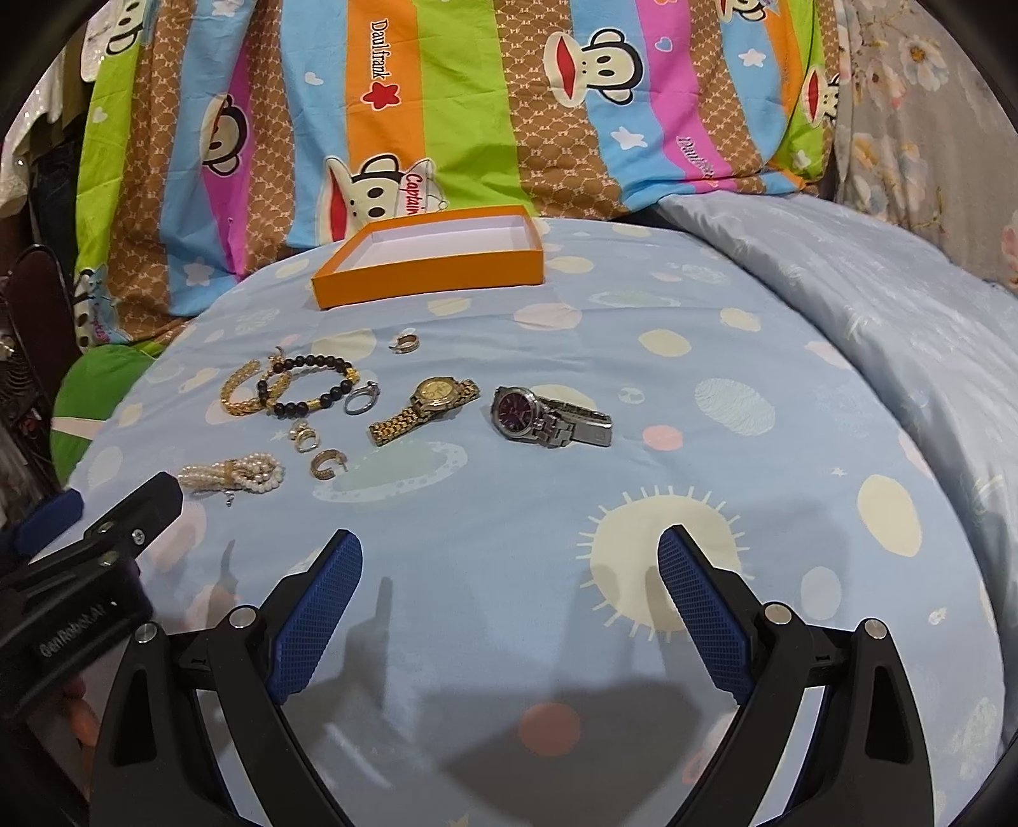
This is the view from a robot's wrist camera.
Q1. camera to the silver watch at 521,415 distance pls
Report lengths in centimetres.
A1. 19 cm

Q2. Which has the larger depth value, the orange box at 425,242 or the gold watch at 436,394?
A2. The orange box

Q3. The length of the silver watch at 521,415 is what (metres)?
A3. 0.06 m

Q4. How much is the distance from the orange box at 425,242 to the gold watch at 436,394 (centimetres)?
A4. 32 cm

